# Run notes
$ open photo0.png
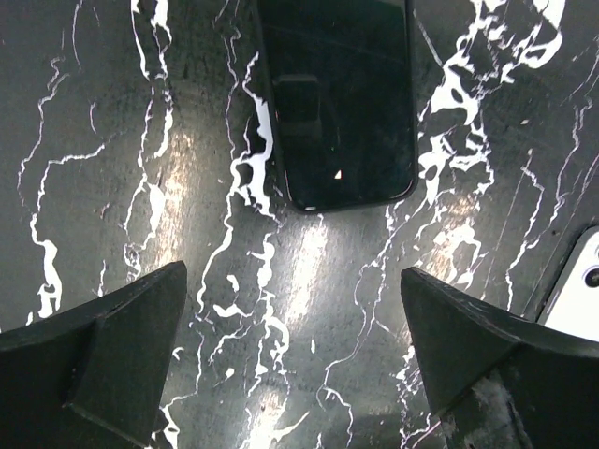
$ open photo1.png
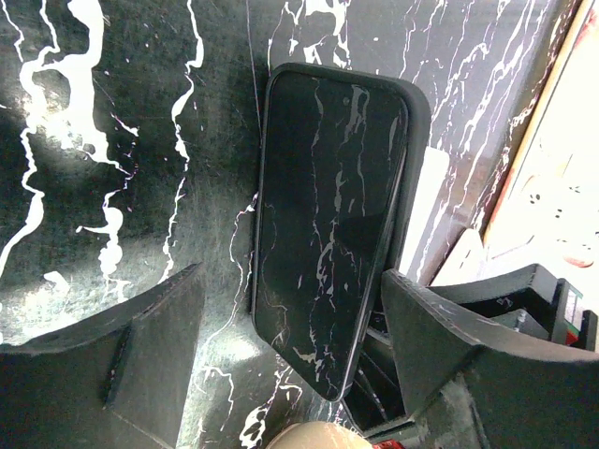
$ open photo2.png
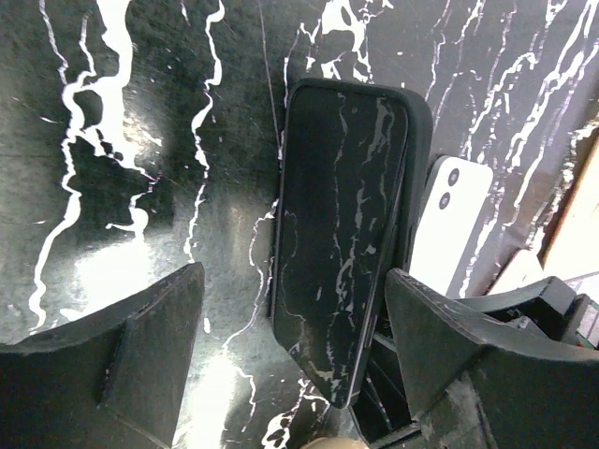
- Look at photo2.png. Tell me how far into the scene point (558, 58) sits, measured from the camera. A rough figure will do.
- Roughly 29 centimetres from the viewpoint.
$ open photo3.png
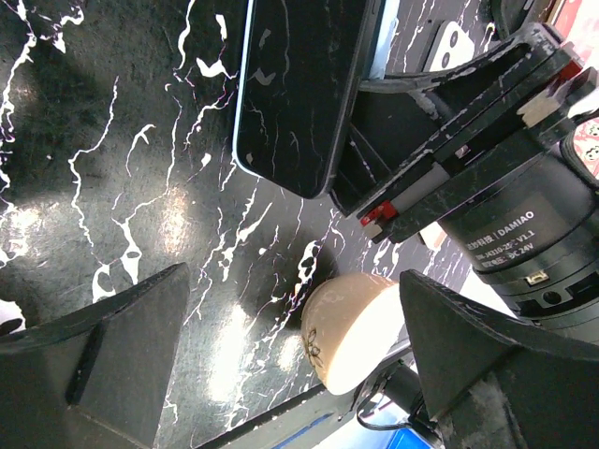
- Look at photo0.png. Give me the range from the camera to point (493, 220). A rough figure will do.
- The camera is 22 centimetres from point (493, 220).
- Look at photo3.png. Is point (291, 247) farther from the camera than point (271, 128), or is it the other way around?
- point (291, 247)
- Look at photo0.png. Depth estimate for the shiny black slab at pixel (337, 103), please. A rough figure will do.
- Somewhere near 19 centimetres.
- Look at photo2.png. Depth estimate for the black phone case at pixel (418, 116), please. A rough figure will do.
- Its depth is about 12 centimetres.
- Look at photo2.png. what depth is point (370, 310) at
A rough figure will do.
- 15 centimetres, roughly.
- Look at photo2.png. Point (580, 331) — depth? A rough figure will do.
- Somewhere near 12 centimetres.
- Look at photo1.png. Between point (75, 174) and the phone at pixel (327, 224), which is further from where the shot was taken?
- The phone at pixel (327, 224) is the farther one.
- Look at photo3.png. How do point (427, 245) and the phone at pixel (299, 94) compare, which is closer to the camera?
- The closer one is the phone at pixel (299, 94).
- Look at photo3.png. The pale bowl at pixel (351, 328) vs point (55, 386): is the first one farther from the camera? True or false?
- true
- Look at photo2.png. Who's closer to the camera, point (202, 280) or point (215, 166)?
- That's point (202, 280).
